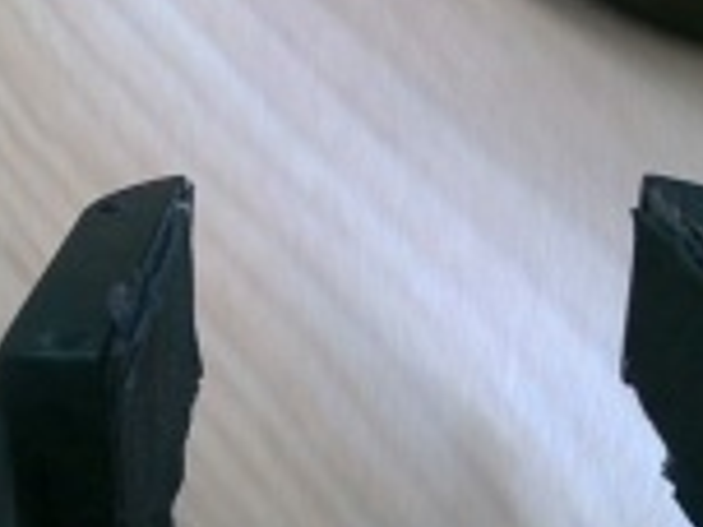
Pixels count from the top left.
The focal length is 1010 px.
distance the surface at (622, 242) to the surface at (455, 48) - 5 centimetres
depth to the surface at (455, 48) - 19 centimetres
the surface at (622, 242) depth value - 18 centimetres
